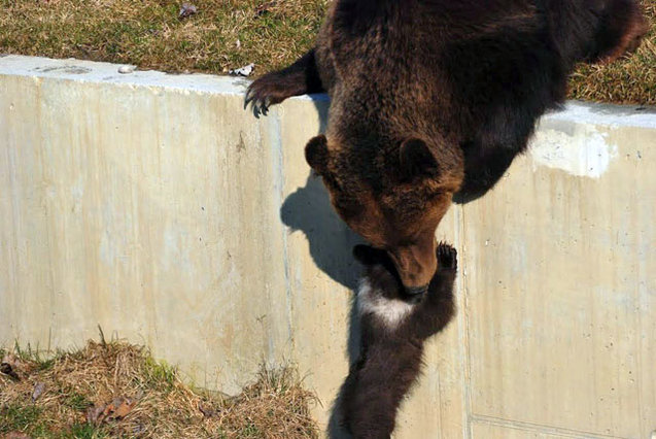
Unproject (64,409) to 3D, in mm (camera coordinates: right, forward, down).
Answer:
(-1515, 6773, 1092)

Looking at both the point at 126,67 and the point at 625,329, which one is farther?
the point at 126,67

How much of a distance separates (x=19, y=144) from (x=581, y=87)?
334cm

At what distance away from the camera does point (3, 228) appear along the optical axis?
24.0ft

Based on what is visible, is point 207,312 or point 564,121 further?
point 207,312

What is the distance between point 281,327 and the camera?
261 inches

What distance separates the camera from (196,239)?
22.2 ft

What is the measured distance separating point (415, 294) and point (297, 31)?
241 centimetres

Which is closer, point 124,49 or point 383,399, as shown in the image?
point 383,399

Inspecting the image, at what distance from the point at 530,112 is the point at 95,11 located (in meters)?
3.90

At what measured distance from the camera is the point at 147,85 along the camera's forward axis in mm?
6660

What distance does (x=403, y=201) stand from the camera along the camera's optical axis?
5.26 metres

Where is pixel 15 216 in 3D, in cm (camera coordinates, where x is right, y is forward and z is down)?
(-192, 725, -2)

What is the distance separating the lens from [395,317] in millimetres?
5984

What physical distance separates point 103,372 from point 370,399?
1.76 metres

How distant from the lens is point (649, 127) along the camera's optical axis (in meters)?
5.46

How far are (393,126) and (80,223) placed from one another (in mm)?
2512

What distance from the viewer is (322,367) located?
659 cm

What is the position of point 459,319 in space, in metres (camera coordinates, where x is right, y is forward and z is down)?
(0.68, 6.09, 0.52)

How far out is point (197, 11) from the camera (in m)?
8.05

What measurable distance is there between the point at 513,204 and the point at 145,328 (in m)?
2.43
